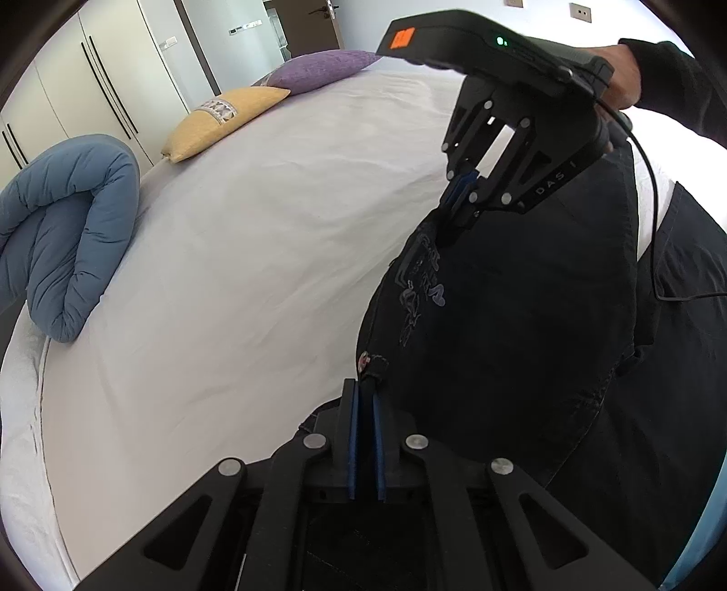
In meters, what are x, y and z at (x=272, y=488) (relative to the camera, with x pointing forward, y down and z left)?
(0.047, 0.035, 0.018)

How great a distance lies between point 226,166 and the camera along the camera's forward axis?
43.2cm

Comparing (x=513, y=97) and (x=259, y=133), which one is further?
(x=259, y=133)

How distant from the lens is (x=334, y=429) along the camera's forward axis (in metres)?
0.072

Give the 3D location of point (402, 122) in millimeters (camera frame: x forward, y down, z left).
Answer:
(365, -306, -64)

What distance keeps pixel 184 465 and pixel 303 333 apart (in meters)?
0.160

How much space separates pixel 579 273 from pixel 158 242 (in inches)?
21.29

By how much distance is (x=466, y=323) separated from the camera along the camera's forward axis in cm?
15.8

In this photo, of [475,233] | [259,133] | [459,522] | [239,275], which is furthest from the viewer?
[259,133]

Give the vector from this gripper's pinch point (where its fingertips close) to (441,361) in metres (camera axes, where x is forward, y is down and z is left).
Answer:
(0.018, -0.010, -0.044)

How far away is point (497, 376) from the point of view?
143 millimetres

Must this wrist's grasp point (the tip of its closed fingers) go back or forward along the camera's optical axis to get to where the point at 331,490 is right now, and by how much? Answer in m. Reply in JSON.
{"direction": "back", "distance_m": 0.078}

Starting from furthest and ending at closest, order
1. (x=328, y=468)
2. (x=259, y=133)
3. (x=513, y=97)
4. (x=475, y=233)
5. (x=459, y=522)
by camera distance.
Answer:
(x=259, y=133) → (x=475, y=233) → (x=513, y=97) → (x=328, y=468) → (x=459, y=522)

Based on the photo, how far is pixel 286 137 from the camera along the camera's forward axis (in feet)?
1.394

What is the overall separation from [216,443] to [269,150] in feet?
1.494

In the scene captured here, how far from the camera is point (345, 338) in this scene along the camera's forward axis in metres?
0.208

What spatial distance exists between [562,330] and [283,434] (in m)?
0.201

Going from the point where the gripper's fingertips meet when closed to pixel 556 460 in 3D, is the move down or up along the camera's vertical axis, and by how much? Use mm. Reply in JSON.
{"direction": "down", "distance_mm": 46}

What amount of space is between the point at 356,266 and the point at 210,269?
0.172 meters

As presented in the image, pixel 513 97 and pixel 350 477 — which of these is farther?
pixel 513 97

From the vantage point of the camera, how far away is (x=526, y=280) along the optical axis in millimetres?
166

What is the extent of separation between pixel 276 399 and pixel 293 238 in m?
0.161

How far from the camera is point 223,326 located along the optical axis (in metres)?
0.237

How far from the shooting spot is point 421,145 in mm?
319

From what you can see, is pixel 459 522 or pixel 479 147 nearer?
pixel 459 522

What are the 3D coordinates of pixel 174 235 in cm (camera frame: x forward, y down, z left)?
(34.9, -12.4, 29.0)

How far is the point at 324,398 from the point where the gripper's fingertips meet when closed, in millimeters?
67
